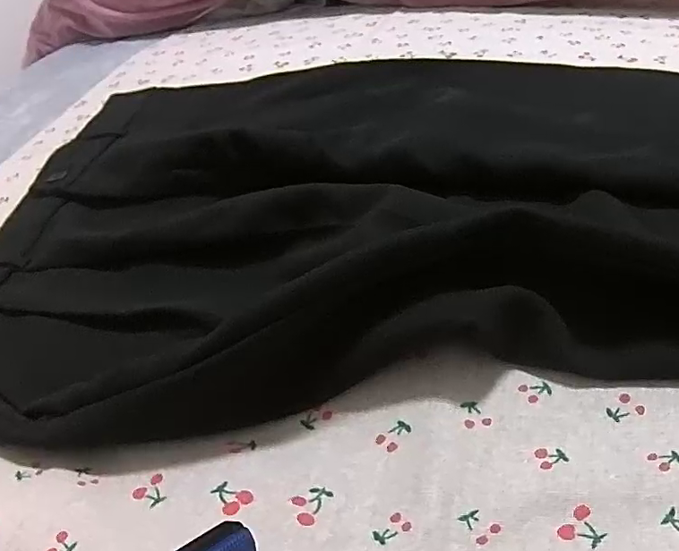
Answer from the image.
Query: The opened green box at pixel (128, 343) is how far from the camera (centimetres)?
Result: not in view
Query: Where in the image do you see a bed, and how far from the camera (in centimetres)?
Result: (475, 550), 18.7 centimeters
